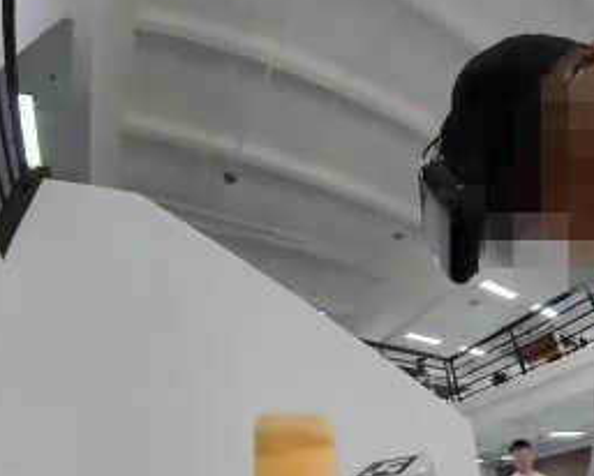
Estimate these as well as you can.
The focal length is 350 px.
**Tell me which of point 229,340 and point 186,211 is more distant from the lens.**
point 186,211

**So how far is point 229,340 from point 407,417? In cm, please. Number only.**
159

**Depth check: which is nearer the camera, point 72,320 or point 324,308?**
point 72,320

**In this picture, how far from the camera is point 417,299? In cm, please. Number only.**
846

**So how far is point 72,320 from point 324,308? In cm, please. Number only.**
720

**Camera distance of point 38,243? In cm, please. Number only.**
219

